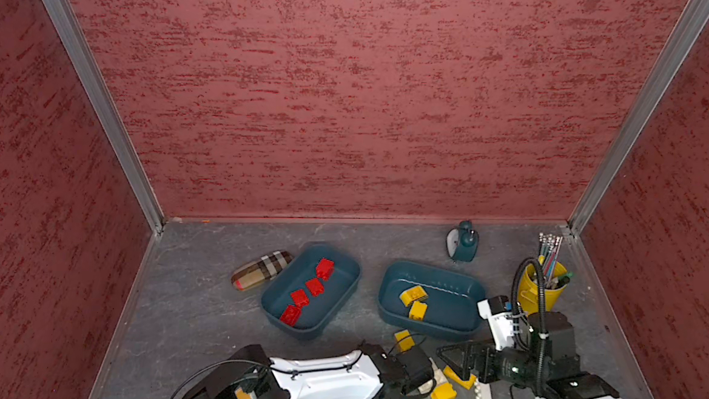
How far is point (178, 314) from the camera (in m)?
1.050
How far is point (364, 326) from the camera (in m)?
1.031
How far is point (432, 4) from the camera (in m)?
0.838
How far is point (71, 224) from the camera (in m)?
0.888
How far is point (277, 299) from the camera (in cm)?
106.7
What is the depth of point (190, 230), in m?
1.226
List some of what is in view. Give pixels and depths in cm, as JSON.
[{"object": "red lego", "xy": [325, 268], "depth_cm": 110.7}, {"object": "red lego long", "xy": [291, 313], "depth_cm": 101.9}, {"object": "yellow lego", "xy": [416, 293], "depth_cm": 107.5}, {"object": "plaid fabric pouch", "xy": [260, 270], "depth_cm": 109.6}, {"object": "yellow lego", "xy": [444, 393], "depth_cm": 90.0}, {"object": "teal white small bottle", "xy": [462, 242], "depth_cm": 110.3}]
